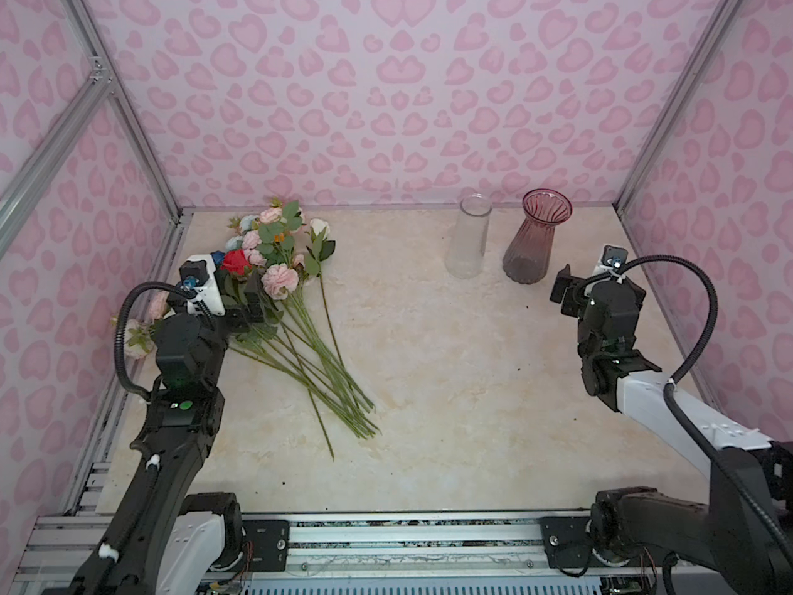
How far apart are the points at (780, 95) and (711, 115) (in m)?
0.158
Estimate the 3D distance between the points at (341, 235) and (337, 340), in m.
0.294
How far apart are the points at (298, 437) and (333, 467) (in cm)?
8.4
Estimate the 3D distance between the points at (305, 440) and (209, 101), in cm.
73.7
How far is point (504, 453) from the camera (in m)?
0.845
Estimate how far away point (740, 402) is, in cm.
89.2
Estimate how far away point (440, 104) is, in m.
1.052
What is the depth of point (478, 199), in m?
0.976
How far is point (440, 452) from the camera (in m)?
0.845
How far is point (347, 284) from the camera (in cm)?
108.3
